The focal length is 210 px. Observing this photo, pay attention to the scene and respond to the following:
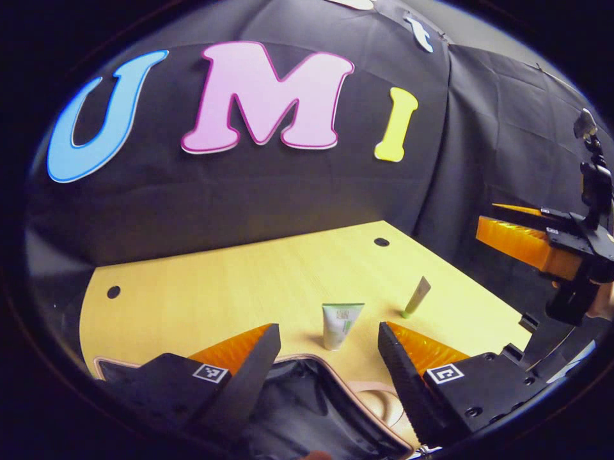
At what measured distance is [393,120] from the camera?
51.7 centimetres

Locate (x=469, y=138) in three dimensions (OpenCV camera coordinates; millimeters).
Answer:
(685, -461, 588)

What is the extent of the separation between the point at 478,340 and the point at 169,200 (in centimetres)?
85.7

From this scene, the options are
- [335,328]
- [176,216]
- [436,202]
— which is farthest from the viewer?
[436,202]

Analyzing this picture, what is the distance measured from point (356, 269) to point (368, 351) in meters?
0.284

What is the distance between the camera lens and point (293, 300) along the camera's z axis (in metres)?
0.449

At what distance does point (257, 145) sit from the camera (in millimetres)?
422

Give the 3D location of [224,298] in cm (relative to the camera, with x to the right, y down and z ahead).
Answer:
(-20.0, 18.1, 43.2)

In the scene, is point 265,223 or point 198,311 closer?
point 198,311

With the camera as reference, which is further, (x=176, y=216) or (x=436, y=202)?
(x=436, y=202)

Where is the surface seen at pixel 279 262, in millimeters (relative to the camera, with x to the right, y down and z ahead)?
(-81, 106, 574)

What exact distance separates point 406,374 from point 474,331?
1.679 feet

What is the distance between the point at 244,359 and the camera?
88mm

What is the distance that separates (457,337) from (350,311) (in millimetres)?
335

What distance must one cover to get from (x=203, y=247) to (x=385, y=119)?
683mm

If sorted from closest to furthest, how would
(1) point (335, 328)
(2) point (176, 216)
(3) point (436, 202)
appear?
(1) point (335, 328)
(2) point (176, 216)
(3) point (436, 202)

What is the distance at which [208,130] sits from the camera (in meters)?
0.352

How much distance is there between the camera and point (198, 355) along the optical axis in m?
0.085

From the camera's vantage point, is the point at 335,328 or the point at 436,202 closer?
the point at 335,328

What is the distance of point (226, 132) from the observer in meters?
0.372

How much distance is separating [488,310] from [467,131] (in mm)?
816

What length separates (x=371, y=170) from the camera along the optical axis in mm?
602

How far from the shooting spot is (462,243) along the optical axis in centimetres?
76.9
